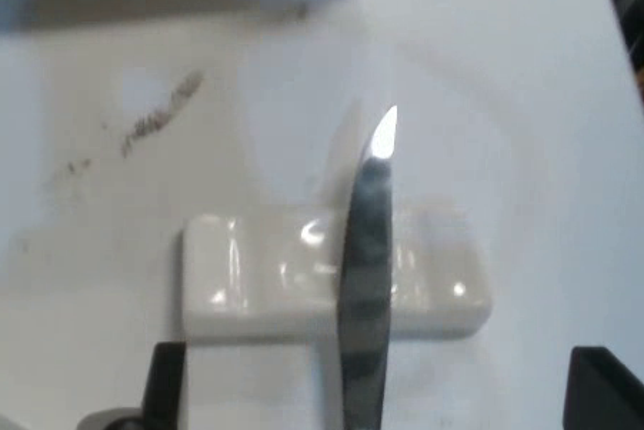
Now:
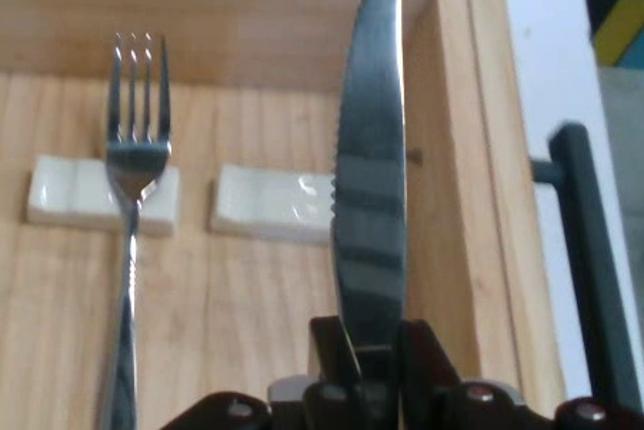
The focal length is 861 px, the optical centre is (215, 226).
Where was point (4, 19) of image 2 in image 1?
out of view
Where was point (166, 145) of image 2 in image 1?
out of view
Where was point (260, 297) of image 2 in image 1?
out of view
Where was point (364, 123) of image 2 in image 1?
moved
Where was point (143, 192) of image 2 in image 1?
out of view
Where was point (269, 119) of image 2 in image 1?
out of view
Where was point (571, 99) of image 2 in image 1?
out of view
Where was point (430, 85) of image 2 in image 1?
out of view
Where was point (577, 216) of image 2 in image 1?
out of view
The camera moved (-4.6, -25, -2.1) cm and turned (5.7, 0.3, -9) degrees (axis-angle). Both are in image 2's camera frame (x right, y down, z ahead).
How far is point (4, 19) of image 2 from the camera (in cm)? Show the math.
Match in image 1: out of view, so can't triangulate
Estimated depth: about 44.8 cm
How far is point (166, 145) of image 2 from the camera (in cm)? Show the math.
Match in image 1: out of view, so can't triangulate
Estimated depth: about 44.3 cm
